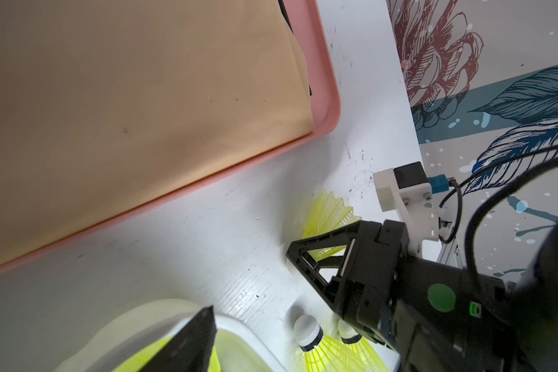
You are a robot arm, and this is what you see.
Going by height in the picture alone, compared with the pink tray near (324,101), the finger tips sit lower.
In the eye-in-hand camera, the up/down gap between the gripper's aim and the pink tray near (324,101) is 6.0 cm up.
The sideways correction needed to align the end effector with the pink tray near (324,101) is 2.0 cm right.
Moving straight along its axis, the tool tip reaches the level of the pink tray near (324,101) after 20.8 cm.
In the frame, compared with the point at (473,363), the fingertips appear higher.
